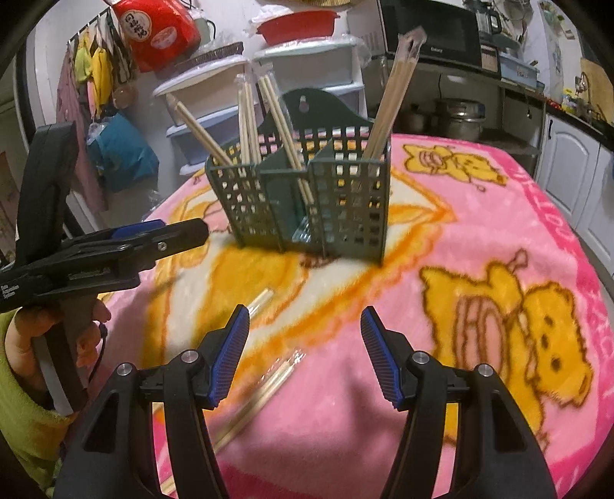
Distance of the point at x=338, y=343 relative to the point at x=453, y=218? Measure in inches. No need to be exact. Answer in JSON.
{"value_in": 8}
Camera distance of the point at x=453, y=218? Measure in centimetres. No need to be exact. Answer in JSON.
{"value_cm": 25}
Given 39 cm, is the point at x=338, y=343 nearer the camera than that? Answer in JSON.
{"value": true}
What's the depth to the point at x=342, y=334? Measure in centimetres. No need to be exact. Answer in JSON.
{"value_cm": 18}
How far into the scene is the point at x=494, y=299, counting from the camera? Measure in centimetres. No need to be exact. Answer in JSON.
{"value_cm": 16}
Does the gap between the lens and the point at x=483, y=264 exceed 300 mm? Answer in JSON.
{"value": false}
